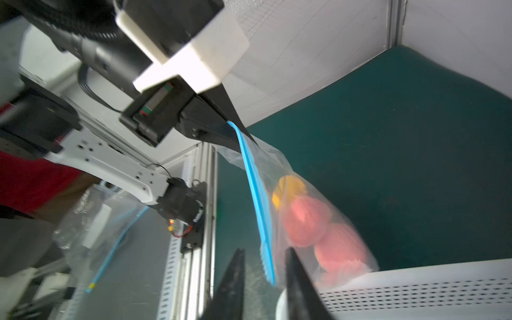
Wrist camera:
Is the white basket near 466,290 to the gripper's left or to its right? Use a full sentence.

With the gripper as reference, the white basket near 466,290 sits to the right.

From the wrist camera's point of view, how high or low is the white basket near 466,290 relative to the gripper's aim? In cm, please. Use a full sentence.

Aligning the fingers with the white basket near 466,290, as seen in the wrist camera, takes a vertical move of 13.8 cm down.

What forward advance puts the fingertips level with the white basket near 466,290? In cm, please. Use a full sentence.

Depth-wise, along the approach, the white basket near 466,290 lies in front of the fingers by 6.3 cm.

